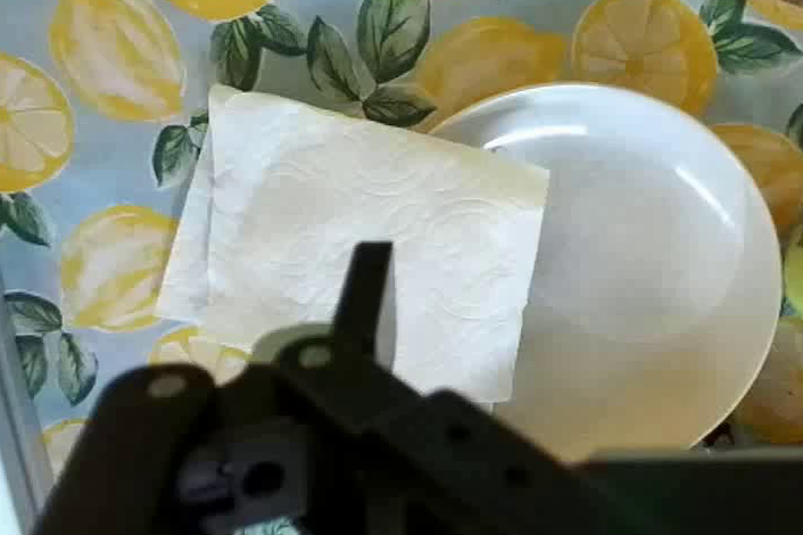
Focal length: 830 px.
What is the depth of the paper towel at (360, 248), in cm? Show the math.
True size ≈ 18.0 cm
Edge pixels: (186, 204), (526, 291)
Size in the image = √((526 − 186)² + (291 − 204)²) = 351 px
Distance = focal length × true size ÷ size in the image = 830 × 18.0 ÷ 351 = 42.6 cm
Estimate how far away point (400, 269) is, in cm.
40.2
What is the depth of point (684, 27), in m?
0.415
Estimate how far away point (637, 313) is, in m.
0.449
